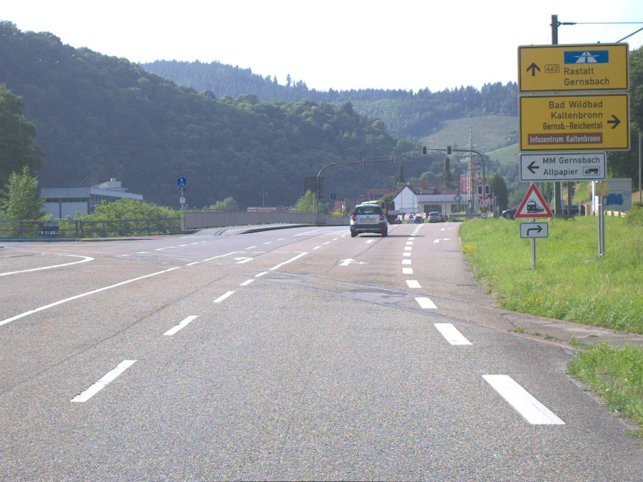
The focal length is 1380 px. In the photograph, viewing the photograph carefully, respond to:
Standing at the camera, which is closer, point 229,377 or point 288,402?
point 288,402

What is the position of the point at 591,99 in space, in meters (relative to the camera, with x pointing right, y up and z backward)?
(5.64, 2.94, -28.80)

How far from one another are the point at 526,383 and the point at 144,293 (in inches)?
436

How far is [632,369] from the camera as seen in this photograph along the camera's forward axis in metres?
11.5

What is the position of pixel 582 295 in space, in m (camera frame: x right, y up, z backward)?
(3.84, -0.79, -20.35)

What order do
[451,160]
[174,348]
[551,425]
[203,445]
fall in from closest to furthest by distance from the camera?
[203,445] < [551,425] < [174,348] < [451,160]

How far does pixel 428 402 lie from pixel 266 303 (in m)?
9.76

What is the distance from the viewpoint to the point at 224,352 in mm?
13695

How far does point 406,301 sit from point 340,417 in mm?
11597

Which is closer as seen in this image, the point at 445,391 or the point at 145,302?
the point at 445,391

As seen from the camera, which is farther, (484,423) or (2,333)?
(2,333)

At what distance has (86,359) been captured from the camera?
42.2ft

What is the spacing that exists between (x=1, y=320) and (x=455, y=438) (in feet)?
30.4

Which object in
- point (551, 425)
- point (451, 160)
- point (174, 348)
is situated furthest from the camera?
point (451, 160)

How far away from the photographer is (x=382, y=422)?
943cm

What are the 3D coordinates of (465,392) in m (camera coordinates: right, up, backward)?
(1.15, -1.20, -11.02)

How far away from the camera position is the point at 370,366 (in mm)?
12633

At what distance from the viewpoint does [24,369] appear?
12.1 metres

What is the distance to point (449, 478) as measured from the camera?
24.9 feet

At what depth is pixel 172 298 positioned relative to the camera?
21071mm

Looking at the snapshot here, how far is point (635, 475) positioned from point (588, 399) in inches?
118

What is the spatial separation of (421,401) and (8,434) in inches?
127

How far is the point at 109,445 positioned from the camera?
8.42 meters
